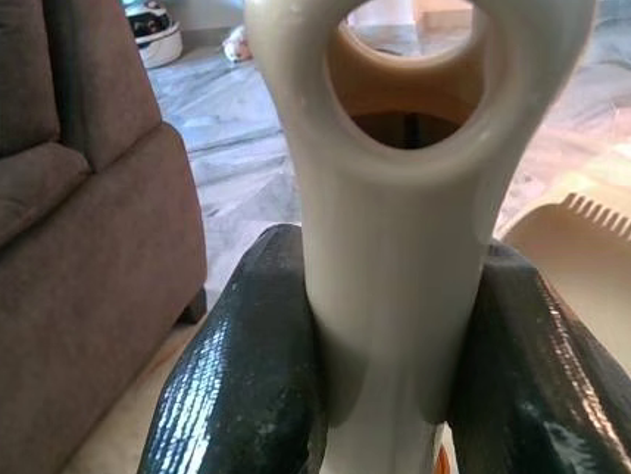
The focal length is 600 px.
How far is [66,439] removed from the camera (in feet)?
3.10

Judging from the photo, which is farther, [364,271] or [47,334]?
[47,334]

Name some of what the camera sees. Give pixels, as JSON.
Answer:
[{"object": "cream brush handle", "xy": [419, 152]}]

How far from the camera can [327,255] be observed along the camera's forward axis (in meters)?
0.07

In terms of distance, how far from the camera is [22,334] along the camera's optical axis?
0.84 metres

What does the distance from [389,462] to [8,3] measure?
3.062ft

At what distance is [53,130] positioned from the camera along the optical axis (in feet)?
2.97

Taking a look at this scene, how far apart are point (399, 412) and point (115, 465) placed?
110.4cm

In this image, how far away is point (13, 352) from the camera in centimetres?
83.0

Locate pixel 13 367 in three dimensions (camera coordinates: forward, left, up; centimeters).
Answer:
(83.2, 41.2, -17.7)

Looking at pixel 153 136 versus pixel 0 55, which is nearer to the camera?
pixel 0 55

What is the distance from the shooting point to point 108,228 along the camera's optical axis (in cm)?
94.7

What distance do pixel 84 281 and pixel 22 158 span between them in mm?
202

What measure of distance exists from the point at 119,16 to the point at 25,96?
21.4cm

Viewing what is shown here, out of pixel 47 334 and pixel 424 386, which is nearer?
pixel 424 386

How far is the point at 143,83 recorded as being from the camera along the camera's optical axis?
40.42 inches

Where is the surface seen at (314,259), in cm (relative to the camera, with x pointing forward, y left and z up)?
(6.9, 0.0, -0.2)

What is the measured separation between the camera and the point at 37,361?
860mm
